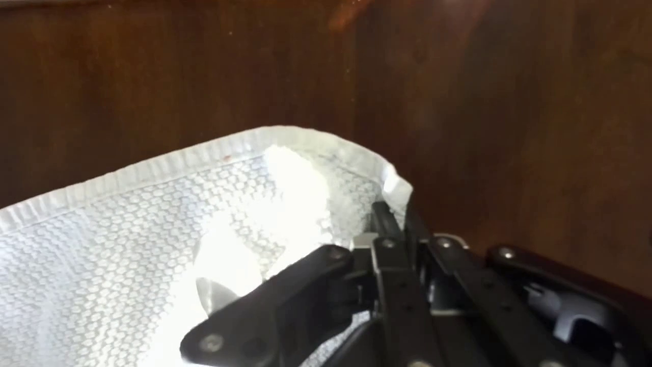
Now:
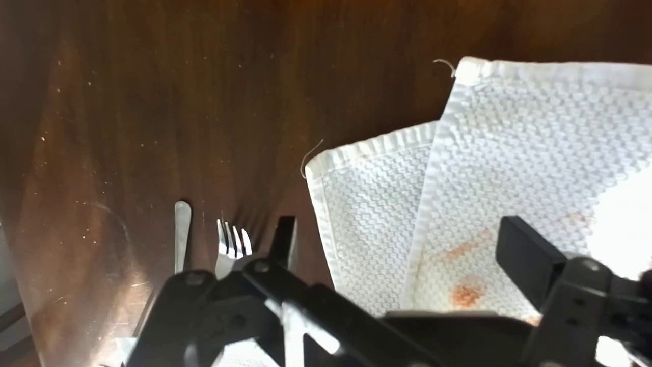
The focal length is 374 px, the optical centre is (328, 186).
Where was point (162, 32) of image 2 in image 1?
out of view
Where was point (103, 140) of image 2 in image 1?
out of view
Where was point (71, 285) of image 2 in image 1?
out of view
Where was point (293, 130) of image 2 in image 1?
out of view
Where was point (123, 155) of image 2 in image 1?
out of view
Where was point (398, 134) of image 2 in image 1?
[18, 209]
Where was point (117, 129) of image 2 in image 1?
out of view
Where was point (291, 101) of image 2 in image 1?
out of view
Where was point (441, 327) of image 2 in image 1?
on the gripper
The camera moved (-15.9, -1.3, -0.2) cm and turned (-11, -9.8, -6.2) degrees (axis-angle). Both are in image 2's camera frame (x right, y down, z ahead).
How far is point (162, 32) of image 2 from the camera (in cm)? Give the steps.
Same point in image 1: out of view, so can't triangulate
Depth ≈ 23.4 cm
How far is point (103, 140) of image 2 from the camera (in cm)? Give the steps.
Same point in image 1: out of view, so can't triangulate
Depth ≈ 27.3 cm
